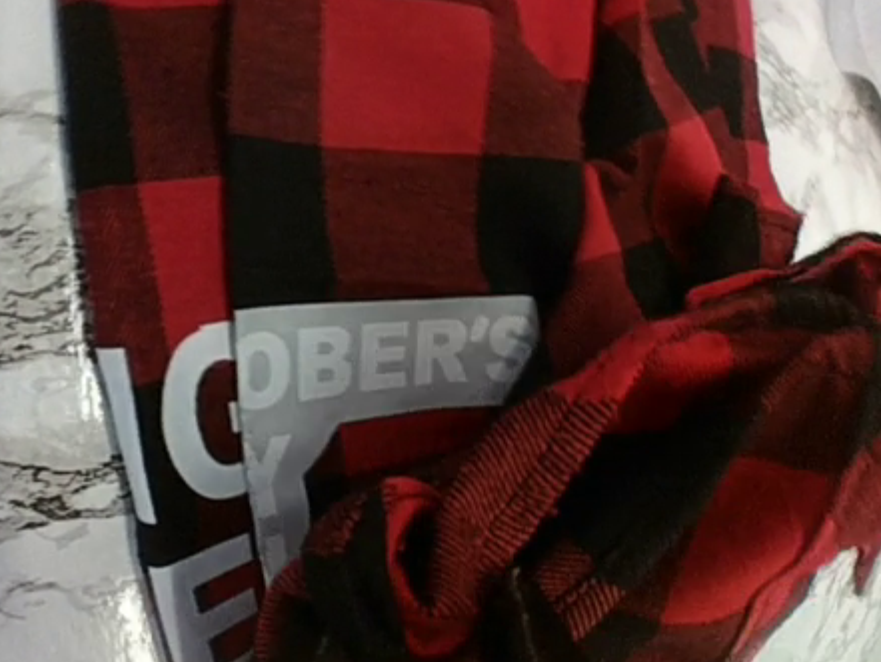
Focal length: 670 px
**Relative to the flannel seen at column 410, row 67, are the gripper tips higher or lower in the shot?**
The gripper tips are lower in the shot.

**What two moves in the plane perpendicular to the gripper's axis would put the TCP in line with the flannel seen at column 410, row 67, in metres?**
The gripper should go 0.004 m to the left and 0.065 m up.

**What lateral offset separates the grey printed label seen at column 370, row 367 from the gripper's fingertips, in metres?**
Estimate: 0.013 m to the left.

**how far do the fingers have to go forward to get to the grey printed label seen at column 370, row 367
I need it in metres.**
Roughly 0.062 m.

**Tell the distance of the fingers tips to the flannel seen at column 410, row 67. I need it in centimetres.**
Distance is 11.1 cm.

